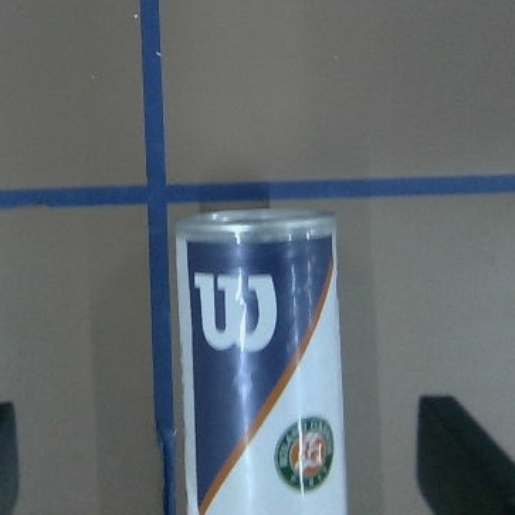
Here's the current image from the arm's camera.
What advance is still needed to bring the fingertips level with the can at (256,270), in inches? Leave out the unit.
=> 4.2
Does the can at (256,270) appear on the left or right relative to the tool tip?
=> right
